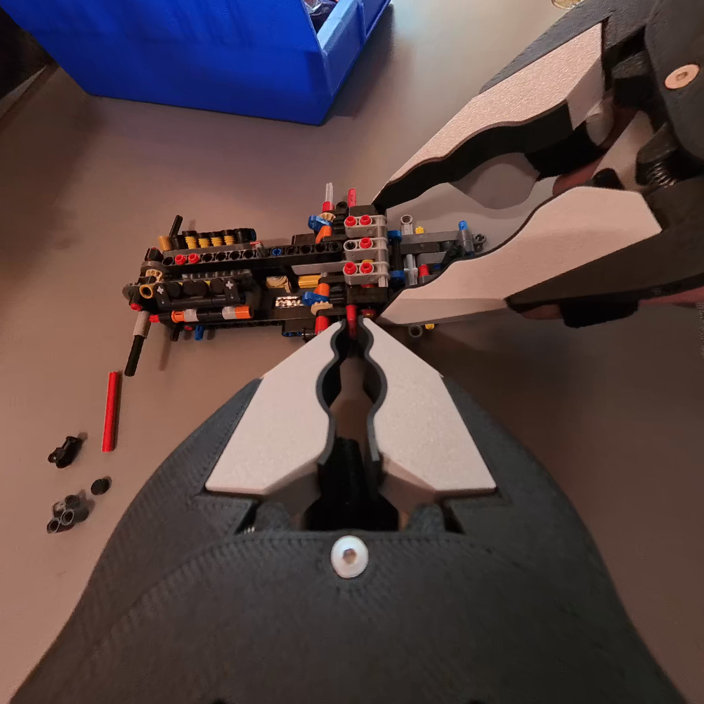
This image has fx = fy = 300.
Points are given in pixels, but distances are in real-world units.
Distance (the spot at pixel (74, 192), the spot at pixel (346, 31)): 25.2 centimetres
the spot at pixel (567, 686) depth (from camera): 3.7 centimetres
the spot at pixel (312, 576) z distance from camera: 4.7 centimetres
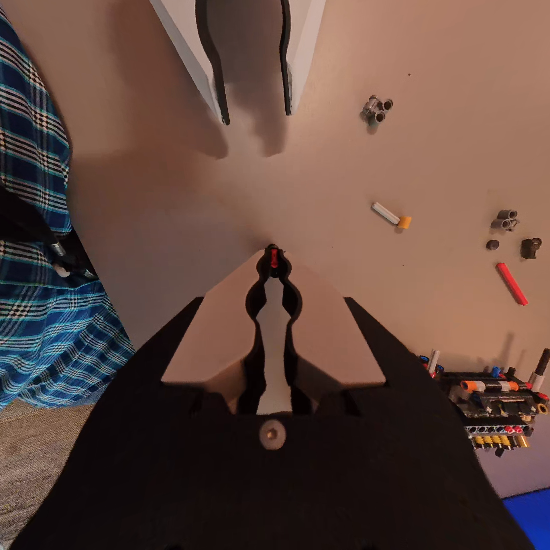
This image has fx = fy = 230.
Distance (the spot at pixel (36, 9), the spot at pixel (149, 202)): 10.9 centimetres
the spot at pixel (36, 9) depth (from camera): 12.4 centimetres
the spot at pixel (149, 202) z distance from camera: 15.3 centimetres
